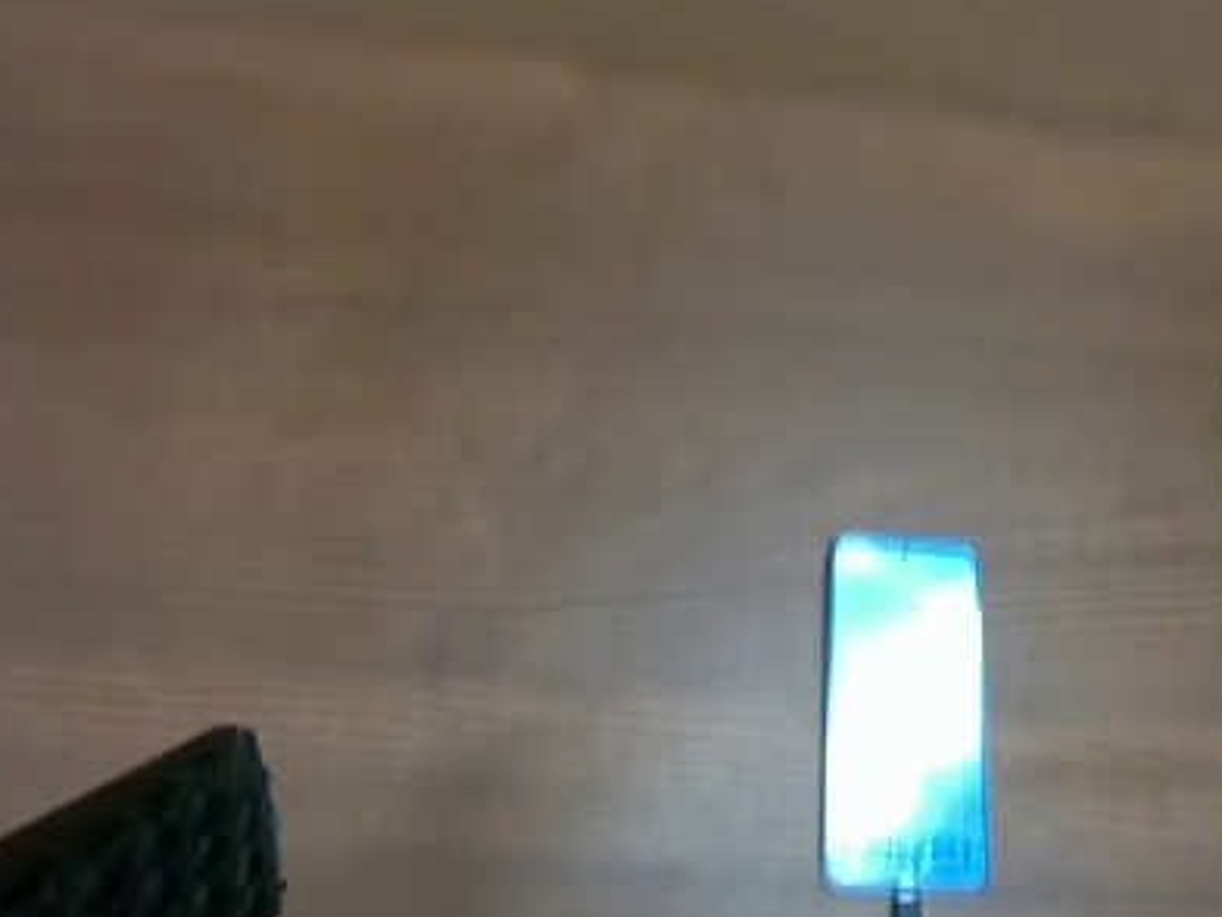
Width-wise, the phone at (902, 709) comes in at three inches.
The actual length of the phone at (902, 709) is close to six inches.
